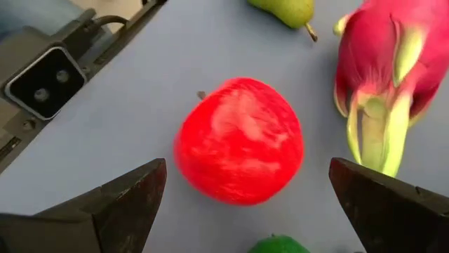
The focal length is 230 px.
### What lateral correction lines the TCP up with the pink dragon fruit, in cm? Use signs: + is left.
-10.8

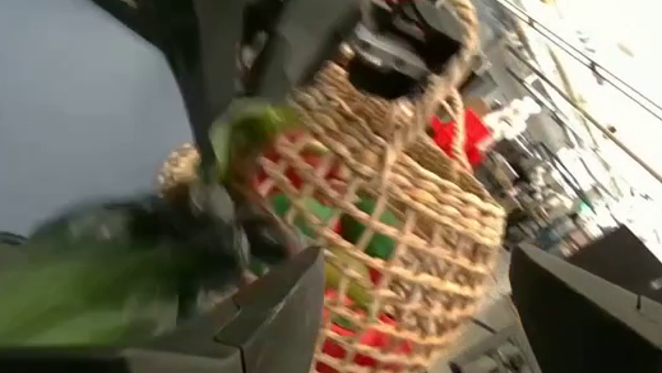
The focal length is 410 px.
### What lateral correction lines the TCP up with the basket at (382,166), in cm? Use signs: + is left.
0.7

